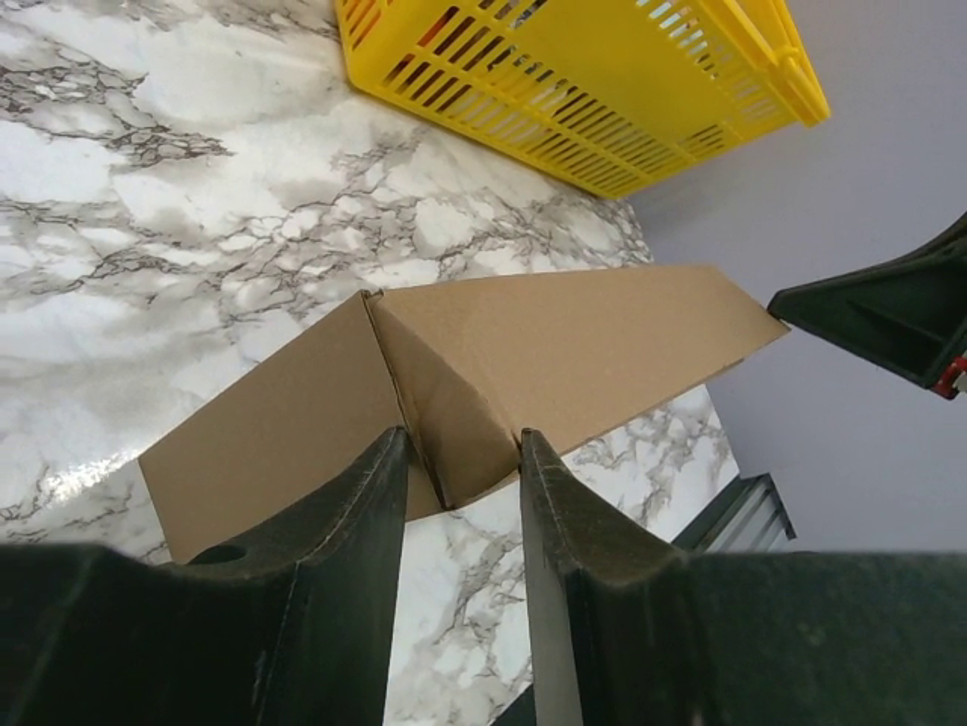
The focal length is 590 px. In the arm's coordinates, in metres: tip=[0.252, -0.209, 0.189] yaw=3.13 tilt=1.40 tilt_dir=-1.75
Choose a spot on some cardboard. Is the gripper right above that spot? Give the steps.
Cardboard: pixel (562, 354)
Going straight down, the gripper lands at: (462, 444)
Offset right in the picture ≈ 0.036 m
Offset up in the picture ≈ 0.036 m
Picture right, in the arm's axes = (cos(yaw), sin(yaw)) = (cos(3.13), sin(3.13)) = (-1.000, 0.012)
Picture up, in the arm's axes = (-sin(yaw), cos(yaw)) = (-0.012, -1.000)
Move = offset right · picture right + offset up · picture up = 0.036 · (-1.000, 0.012) + 0.036 · (-0.012, -1.000) = (-0.036, -0.036) m
Goal = tip + move = (0.252, -0.209) + (-0.036, -0.036) = (0.216, -0.245) m
Length of the move = √((-0.036)² + (-0.036)²) = 0.051 m
Lined up (within 0.02 m)? 0.051 ≥ 0.02, so no
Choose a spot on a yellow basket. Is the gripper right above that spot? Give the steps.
Yellow basket: pixel (609, 94)
Going straight down, the gripper lands at: (462, 444)
Offset right in the picture ≈ 0.218 m
Offset up in the picture ≈ 0.380 m
Picture right, in the arm's axes = (cos(yaw), sin(yaw)) = (cos(3.13), sin(3.13)) = (-1.000, 0.012)
Picture up, in the arm's axes = (-sin(yaw), cos(yaw)) = (-0.012, -1.000)
Move = offset right · picture right + offset up · picture up = 0.218 · (-1.000, 0.012) + 0.380 · (-0.012, -1.000) = (-0.223, -0.377) m
Goal = tip + move = (0.252, -0.209) + (-0.223, -0.377) = (0.029, -0.586) m
Length of the move = √((-0.223)² + (-0.377)²) = 0.438 m
Lined up (within 0.02 m)? 0.438 ≥ 0.02, so no
